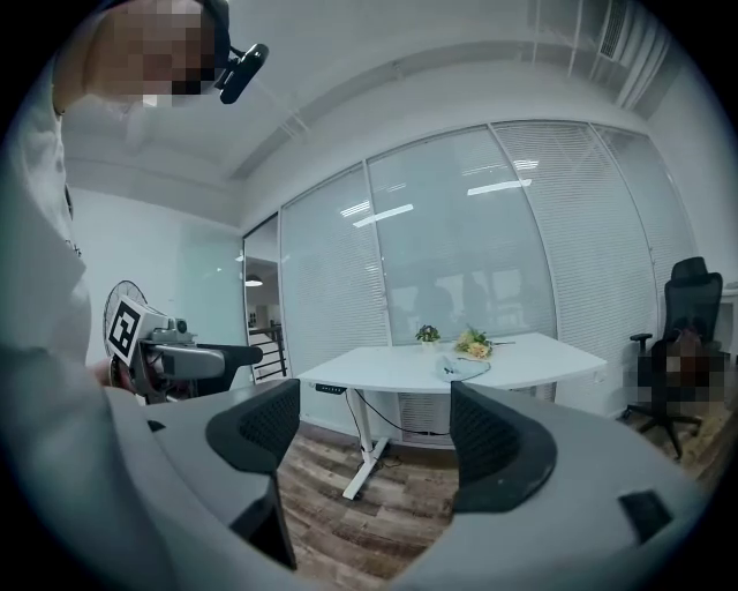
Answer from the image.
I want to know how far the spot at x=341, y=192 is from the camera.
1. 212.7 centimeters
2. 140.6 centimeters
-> 2
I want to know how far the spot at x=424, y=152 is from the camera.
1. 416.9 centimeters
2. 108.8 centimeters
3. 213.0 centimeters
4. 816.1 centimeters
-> 2
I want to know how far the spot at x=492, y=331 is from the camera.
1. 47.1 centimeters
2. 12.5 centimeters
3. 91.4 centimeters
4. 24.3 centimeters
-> 3
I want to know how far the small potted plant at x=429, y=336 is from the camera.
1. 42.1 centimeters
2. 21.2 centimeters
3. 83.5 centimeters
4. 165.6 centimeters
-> 3
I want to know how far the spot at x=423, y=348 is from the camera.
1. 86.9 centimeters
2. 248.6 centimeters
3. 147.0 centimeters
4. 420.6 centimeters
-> 1
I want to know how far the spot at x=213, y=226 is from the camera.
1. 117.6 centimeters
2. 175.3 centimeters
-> 2
